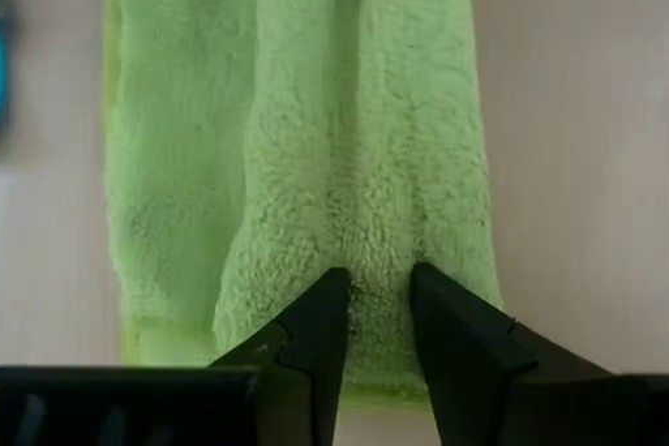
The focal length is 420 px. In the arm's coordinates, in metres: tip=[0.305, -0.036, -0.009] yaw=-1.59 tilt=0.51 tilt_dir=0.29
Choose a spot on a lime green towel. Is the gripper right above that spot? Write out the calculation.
Lime green towel: at (378, 270)
Where the gripper would land: (383, 289)
Offset right in the picture ≈ -0.001 m
Offset up in the picture ≈ 0.005 m
Picture right, in the arm's axes = (cos(yaw), sin(yaw)) = (cos(-1.59), sin(-1.59)) = (-0.019, -1.000)
Picture up, in the arm's axes = (-sin(yaw), cos(yaw)) = (1.000, -0.019)
Move = offset right × picture right + offset up × picture up = -0.001 × (-0.019, -1.000) + 0.005 × (1.000, -0.019) = (0.005, 0.001) m
New position = tip + move = (0.305, -0.036) + (0.005, 0.001) = (0.310, -0.035) m
Distance to move = √(0.005² + 0.001²) = 0.005 m
Lined up (within 0.02 m)? 0.005 < 0.02, so yes
